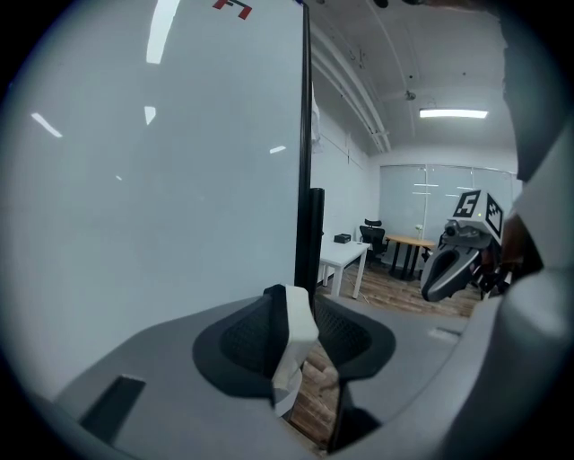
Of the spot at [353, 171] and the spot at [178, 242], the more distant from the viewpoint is the spot at [353, 171].
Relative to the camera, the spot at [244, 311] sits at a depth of 0.07 m.
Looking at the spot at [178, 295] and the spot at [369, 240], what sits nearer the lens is the spot at [178, 295].
